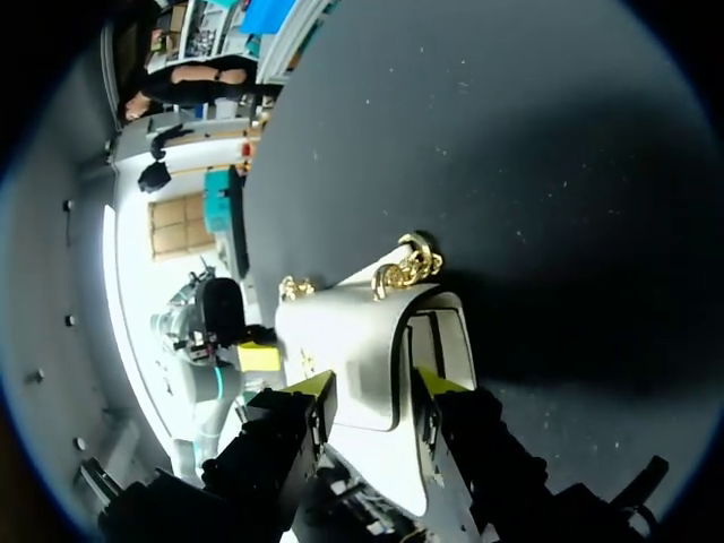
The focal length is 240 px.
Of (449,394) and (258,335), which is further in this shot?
(258,335)

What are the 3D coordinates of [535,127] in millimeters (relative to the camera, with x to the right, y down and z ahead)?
(65, -62, 66)

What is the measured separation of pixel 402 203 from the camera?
13.6cm

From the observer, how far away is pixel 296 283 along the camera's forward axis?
0.787 ft

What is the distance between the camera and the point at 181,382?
0.298 meters

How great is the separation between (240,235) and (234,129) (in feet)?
8.093

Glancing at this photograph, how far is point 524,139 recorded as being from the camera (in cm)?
7.2

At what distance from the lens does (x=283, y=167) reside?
299 millimetres

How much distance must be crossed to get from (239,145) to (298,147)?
3452mm

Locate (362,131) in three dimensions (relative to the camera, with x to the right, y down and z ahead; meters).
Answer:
(-0.009, -0.109, 0.151)

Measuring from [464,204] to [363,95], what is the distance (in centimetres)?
12.1

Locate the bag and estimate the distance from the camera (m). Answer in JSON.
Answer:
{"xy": [341, 328], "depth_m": 0.124}

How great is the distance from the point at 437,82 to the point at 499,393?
16.9 cm

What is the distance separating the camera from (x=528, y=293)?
0.281 feet

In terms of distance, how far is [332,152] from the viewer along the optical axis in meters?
0.188

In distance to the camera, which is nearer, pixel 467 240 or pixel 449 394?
pixel 449 394

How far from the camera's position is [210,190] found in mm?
1088

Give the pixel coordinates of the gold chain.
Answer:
(406, 266)
